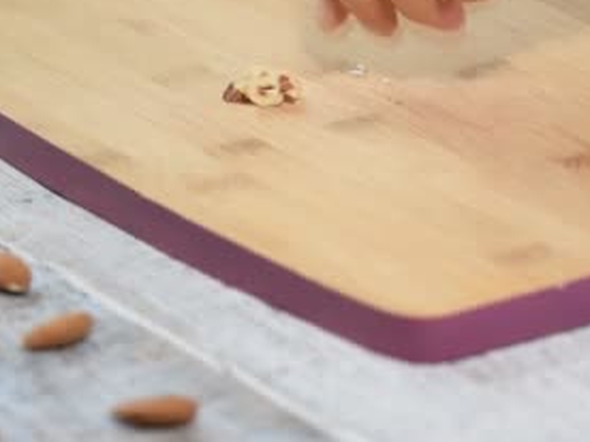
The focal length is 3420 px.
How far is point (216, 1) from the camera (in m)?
1.241
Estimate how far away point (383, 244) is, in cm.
104.7
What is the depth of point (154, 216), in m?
1.075
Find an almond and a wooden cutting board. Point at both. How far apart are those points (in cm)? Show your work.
Almond: pixel (157, 411), depth ~ 97.2 cm
Wooden cutting board: pixel (411, 131), depth ~ 112.6 cm
Offset across the image ~ 10.7 cm
Depth offset = 112.6 - 97.2 = 15.4 cm
Distance = sqrt(offset across the image**2 + depth offset**2) = sqrt(10.7**2 + 15.4**2) = 18.8 cm
